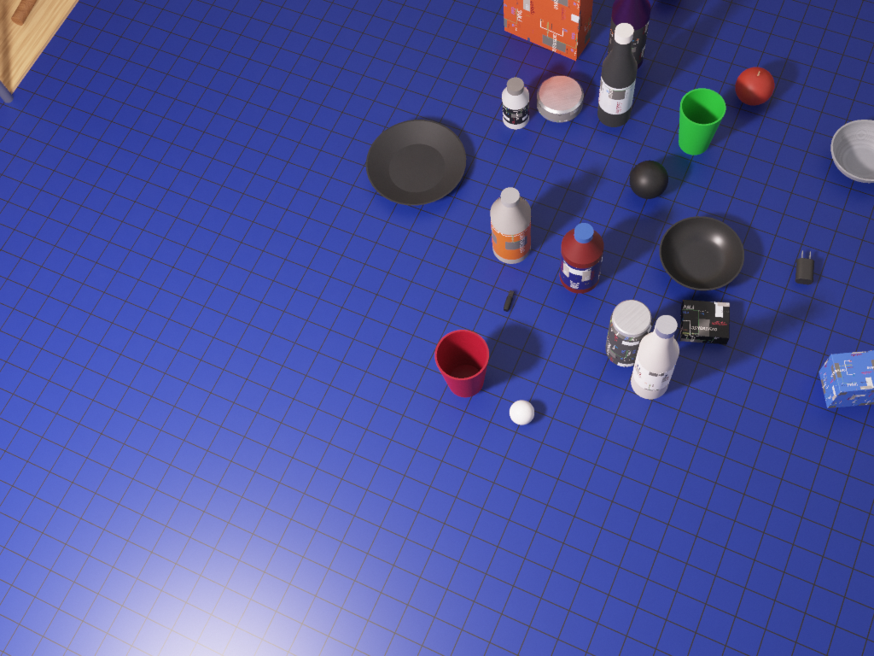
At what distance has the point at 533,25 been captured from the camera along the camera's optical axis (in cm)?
194.4

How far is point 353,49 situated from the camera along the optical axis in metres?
2.020

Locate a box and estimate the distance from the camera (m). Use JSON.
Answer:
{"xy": [705, 322], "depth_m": 1.703}

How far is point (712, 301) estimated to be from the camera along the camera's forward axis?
171.6 cm

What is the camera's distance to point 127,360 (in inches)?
70.53

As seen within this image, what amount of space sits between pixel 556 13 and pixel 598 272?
1.640ft

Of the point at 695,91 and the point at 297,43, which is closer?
the point at 695,91

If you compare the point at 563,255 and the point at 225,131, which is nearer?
the point at 563,255

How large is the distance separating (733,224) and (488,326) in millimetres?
463

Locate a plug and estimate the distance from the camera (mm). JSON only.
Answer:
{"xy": [805, 270], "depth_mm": 1735}

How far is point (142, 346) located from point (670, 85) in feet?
3.485

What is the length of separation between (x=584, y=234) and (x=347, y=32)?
0.713 meters

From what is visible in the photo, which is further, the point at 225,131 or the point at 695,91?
the point at 225,131

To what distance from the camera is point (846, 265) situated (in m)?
1.754

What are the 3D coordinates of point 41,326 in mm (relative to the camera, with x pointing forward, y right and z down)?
(1831, -695, -2)

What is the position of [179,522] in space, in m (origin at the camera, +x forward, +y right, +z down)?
(1.668, -0.412, 0.311)

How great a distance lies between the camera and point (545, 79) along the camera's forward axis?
191.7 centimetres

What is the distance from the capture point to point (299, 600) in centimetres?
160.4

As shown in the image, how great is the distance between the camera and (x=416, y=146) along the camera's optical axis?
1.914 meters
